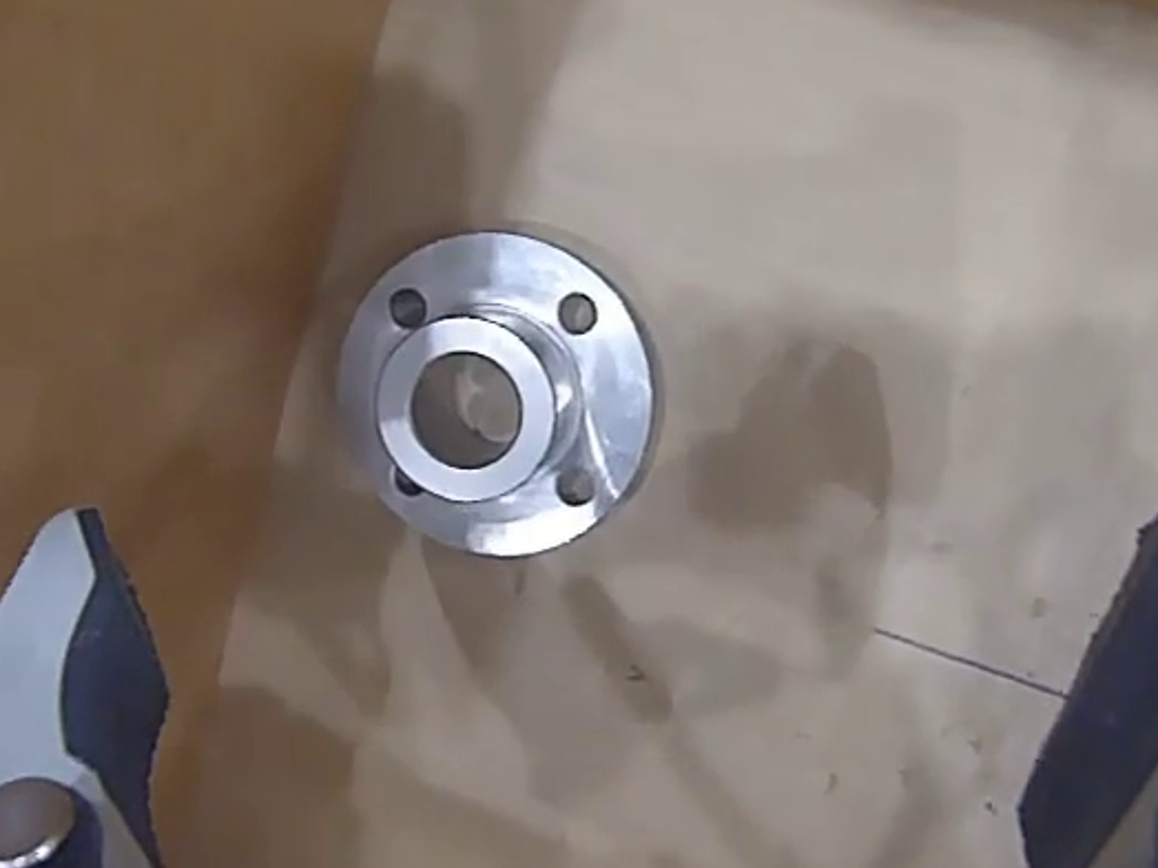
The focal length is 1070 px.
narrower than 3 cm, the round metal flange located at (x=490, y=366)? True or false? False
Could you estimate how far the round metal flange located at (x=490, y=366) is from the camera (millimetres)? The depth is 191 mm.
